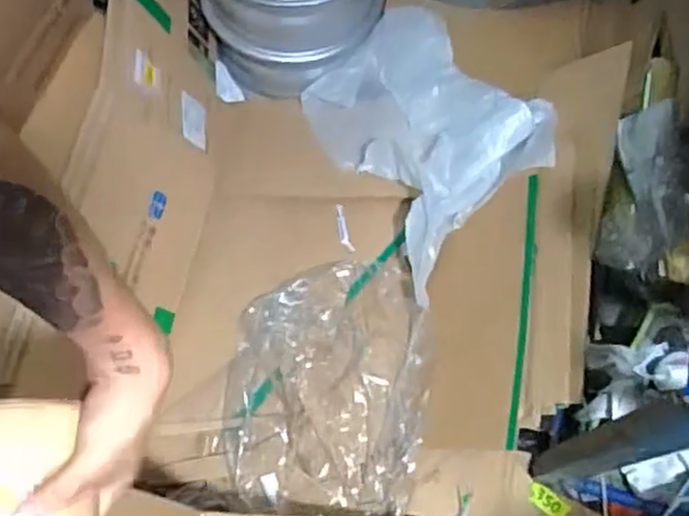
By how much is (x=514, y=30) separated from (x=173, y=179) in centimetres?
85.1

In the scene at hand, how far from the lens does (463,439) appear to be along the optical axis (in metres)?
1.319

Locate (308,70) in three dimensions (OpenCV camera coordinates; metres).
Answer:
(-0.081, -0.420, 1.636)

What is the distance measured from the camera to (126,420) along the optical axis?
1.549 feet

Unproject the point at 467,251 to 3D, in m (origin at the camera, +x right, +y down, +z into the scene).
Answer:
(0.246, -0.012, 1.466)

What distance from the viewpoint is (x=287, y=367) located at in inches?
56.17

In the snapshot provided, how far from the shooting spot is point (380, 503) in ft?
4.405

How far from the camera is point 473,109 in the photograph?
5.106ft

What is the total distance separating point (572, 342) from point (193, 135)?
0.815 m

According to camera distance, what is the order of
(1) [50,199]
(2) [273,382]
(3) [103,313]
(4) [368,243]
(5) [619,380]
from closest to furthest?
(1) [50,199]
(3) [103,313]
(5) [619,380]
(2) [273,382]
(4) [368,243]

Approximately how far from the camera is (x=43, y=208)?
1.338 feet

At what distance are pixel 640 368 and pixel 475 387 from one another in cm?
28.5

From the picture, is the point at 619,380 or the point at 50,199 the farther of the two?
the point at 619,380

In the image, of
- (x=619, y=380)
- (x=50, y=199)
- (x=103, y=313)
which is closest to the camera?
(x=50, y=199)

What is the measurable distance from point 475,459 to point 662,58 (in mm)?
867

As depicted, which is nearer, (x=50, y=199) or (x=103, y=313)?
(x=50, y=199)

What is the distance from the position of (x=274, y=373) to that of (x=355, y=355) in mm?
162

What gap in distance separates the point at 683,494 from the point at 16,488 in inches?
45.51

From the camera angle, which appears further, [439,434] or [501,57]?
[501,57]

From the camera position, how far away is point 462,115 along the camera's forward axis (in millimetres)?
1565

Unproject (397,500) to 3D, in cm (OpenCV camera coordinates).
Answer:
(9.7, 44.7, 135.0)

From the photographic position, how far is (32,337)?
4.373 ft

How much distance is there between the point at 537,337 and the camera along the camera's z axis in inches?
52.54
